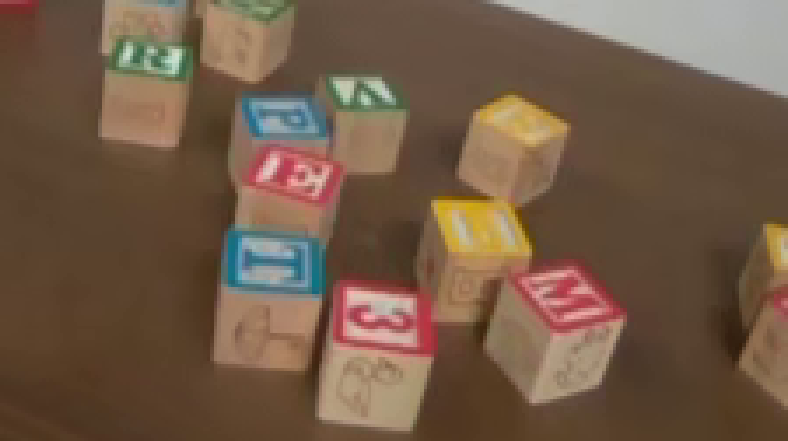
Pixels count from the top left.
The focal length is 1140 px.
the block near <379, 341> width, estimated (meters)	0.03
